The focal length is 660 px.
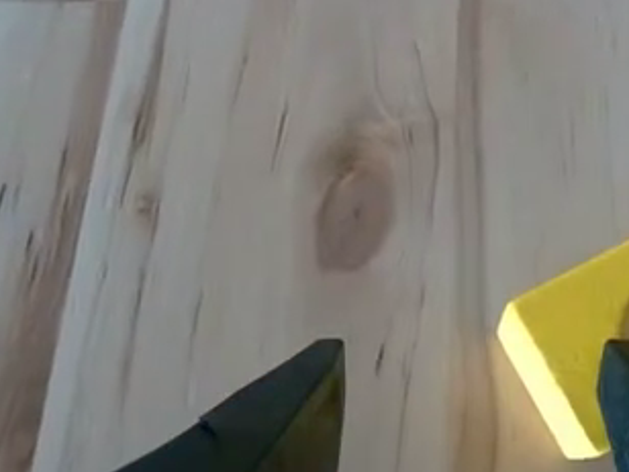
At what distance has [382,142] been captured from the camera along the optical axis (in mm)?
157

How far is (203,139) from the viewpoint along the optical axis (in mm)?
167

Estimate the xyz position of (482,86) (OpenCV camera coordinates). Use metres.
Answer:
(0.041, -0.036, 0.156)

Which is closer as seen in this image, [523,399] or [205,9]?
[523,399]

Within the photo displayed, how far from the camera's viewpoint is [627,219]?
5.42 inches

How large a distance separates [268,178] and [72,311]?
53 mm

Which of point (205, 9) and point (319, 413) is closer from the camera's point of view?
point (319, 413)

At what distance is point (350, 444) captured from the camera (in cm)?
13.5

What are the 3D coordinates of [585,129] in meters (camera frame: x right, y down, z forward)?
(0.063, -0.025, 0.147)

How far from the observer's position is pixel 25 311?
0.528 ft

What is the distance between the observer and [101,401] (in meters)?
0.15

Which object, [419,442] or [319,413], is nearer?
[319,413]

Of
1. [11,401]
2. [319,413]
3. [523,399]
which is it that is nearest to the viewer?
[319,413]

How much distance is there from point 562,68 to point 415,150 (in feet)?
0.14

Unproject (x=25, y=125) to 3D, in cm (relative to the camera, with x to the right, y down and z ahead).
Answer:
(-7.0, -2.7, 17.9)

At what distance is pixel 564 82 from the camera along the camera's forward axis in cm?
15.2

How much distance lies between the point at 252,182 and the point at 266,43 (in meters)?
0.04

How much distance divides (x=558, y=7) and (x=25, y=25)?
139mm

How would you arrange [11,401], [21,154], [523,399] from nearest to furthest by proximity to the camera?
1. [523,399]
2. [11,401]
3. [21,154]

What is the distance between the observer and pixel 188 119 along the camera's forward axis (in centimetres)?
17.0

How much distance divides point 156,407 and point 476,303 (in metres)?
0.07

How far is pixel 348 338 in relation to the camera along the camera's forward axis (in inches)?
5.61

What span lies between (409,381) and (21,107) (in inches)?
4.73
